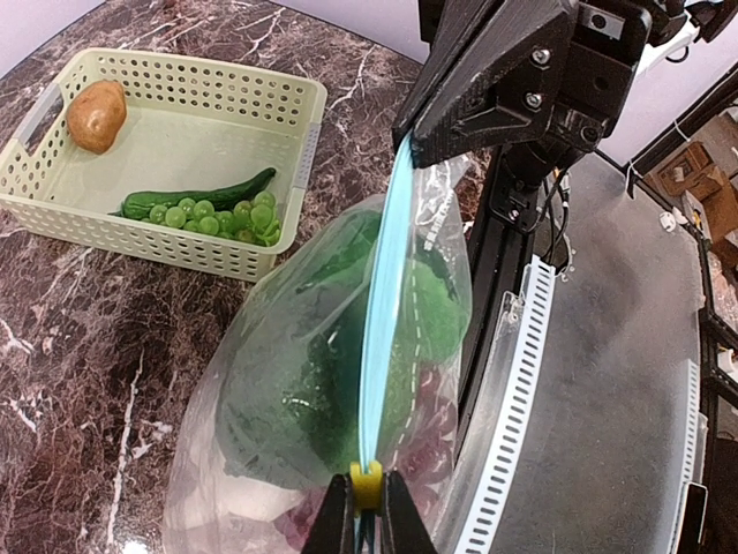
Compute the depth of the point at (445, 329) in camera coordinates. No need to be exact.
~140mm
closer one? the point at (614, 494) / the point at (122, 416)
The point at (122, 416)
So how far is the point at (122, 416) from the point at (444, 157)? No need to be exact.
~314mm
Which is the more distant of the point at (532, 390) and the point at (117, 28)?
The point at (117, 28)
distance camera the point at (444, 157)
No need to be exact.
~128mm
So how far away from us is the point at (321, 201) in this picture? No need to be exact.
~414mm
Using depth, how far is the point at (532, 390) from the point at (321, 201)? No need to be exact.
~305mm
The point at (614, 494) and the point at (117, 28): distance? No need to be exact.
~951mm
